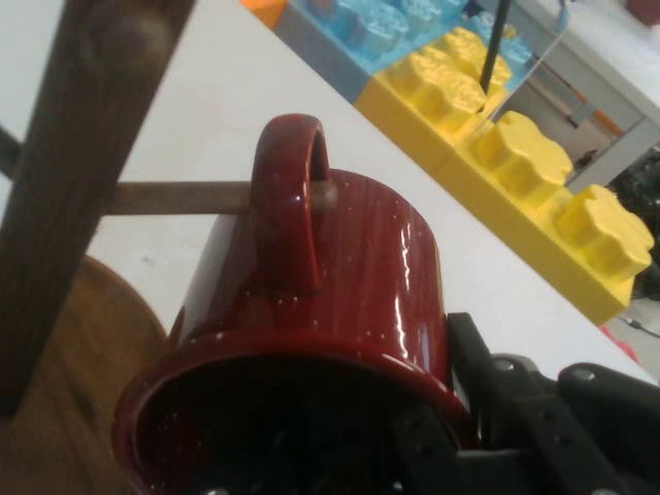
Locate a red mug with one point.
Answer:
(330, 298)
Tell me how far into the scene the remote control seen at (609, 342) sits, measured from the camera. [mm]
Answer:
I can't tell, because I don't see any remote control.
